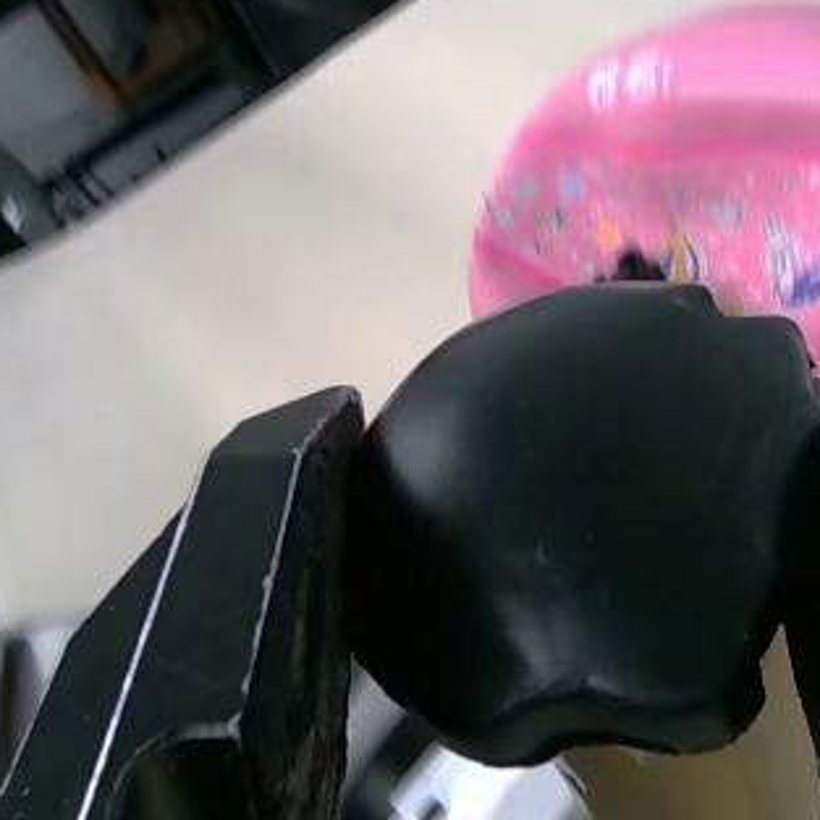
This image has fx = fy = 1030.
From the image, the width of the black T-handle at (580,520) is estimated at 0.037 m.
